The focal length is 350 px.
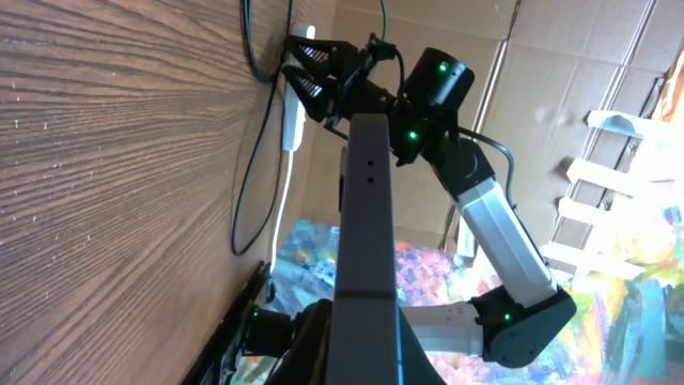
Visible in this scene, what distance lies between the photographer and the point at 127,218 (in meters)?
0.229

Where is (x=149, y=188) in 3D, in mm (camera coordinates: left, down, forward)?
(138, -3, 245)

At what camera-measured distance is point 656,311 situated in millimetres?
1084

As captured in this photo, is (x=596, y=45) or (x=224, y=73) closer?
(x=224, y=73)

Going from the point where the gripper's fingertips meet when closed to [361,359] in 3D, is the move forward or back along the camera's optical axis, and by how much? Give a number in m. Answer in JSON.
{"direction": "back", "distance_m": 0.036}

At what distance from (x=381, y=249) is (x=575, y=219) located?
3.809ft

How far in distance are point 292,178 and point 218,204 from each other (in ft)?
1.375

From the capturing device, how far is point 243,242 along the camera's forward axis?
514 millimetres

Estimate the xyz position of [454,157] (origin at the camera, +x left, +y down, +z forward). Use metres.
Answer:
(-0.133, -0.042, 0.413)

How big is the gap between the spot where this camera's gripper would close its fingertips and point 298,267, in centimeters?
109.9

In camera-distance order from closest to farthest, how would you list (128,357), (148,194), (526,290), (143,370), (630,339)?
(148,194), (128,357), (143,370), (526,290), (630,339)

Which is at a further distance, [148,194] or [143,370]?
[143,370]

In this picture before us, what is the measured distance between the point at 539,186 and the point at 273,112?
0.829m

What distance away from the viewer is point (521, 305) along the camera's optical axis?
0.465m

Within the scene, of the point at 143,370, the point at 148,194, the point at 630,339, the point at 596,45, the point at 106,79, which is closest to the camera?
the point at 106,79

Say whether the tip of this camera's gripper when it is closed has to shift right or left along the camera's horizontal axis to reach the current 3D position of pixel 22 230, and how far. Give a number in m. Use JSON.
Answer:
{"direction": "left", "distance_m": 0.143}

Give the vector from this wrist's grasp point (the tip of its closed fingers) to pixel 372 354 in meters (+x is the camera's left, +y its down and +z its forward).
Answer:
(-0.006, -0.005, -0.035)

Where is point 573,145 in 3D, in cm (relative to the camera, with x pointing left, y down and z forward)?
(-63.9, -13.1, 95.5)

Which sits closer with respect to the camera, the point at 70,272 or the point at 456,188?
the point at 70,272

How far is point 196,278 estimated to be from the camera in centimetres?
36.7

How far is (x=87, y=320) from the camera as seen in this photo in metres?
0.210

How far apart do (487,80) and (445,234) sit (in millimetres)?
456

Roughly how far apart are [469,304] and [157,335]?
0.406 metres

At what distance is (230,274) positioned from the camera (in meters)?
0.481

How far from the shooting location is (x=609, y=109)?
91.8cm

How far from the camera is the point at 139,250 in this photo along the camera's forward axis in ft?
0.818

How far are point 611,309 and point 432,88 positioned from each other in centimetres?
113.3
